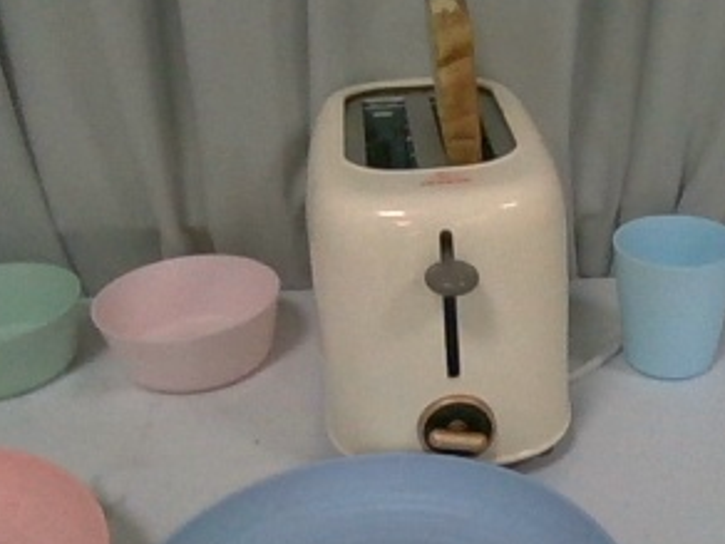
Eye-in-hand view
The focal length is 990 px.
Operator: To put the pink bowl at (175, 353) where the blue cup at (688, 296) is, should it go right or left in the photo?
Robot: right
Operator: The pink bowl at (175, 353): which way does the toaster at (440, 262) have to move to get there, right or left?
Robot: left
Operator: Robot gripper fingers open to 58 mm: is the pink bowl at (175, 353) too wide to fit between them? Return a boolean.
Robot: true
